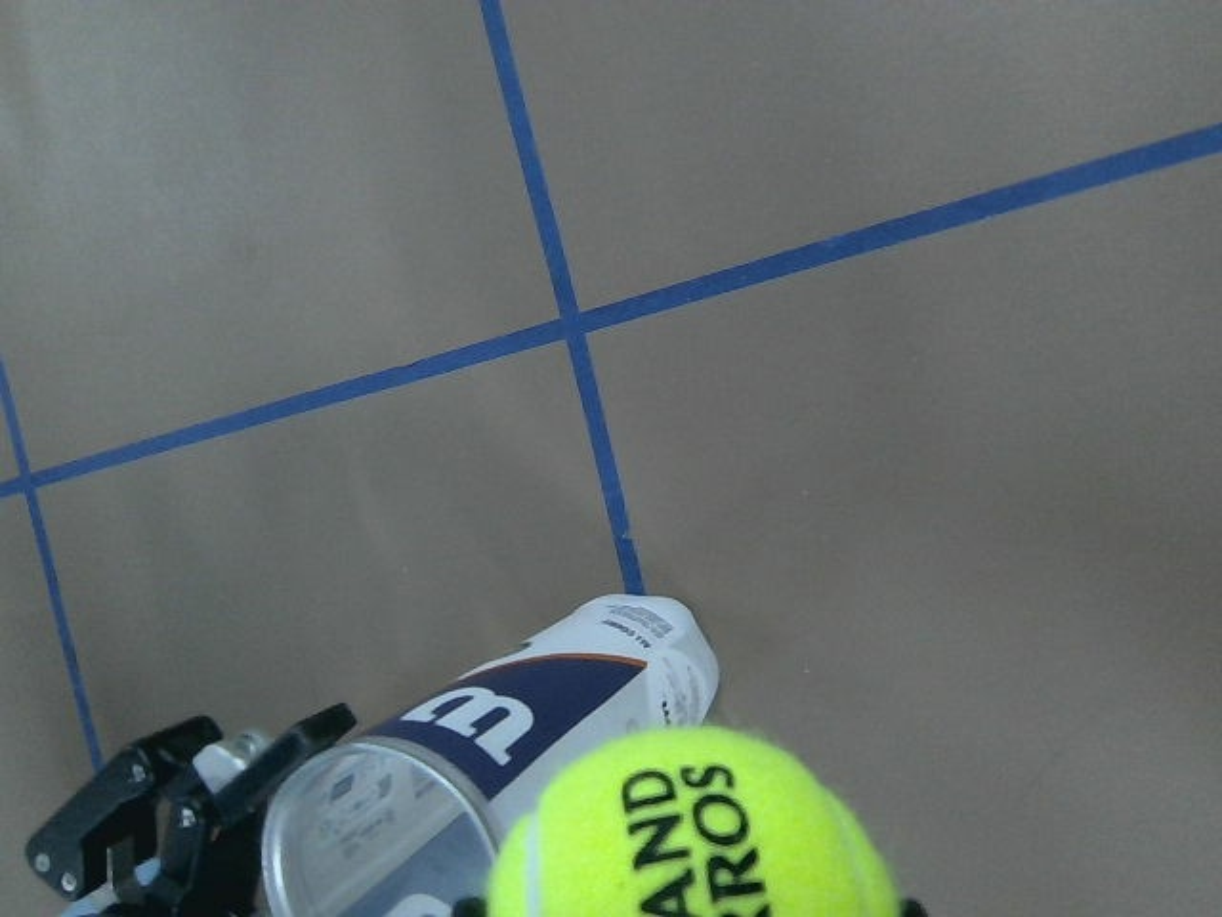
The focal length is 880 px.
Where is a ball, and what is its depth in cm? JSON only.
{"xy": [701, 820], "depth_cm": 12.3}
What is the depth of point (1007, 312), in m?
0.346
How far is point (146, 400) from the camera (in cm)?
51.4
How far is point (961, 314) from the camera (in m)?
0.352
